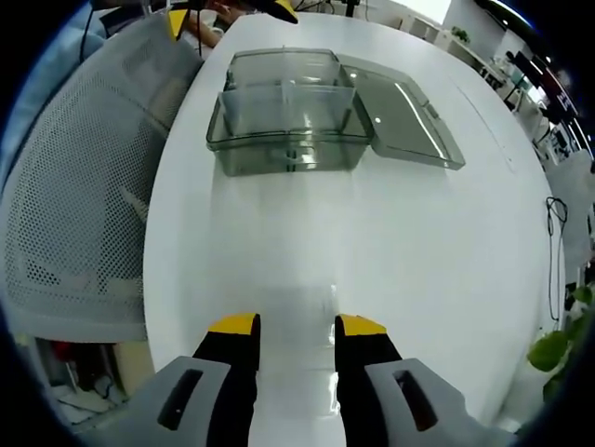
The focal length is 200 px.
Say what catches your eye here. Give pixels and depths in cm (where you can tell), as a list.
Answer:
- box (289, 115): 15.4 cm
- mesh chair (85, 186)

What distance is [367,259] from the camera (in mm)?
139

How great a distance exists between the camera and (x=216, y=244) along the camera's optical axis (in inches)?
5.43

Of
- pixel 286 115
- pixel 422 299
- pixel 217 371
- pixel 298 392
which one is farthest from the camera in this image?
pixel 286 115

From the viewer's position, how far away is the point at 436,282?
0.443 ft

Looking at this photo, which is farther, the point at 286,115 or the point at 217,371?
the point at 286,115

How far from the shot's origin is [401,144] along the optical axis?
0.14 meters

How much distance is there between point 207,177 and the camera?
0.15m

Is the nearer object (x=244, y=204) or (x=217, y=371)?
(x=217, y=371)

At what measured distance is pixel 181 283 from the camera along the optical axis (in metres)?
0.13

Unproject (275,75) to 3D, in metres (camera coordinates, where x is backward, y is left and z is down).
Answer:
(-0.193, 0.028, -0.192)

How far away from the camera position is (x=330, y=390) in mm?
108

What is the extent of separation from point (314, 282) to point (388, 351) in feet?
0.25

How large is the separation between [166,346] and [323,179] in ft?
0.63

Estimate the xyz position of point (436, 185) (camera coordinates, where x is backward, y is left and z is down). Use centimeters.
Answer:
(-16.3, -14.2, -4.3)

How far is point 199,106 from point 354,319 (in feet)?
0.86

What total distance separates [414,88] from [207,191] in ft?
0.90

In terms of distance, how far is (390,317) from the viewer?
127 mm
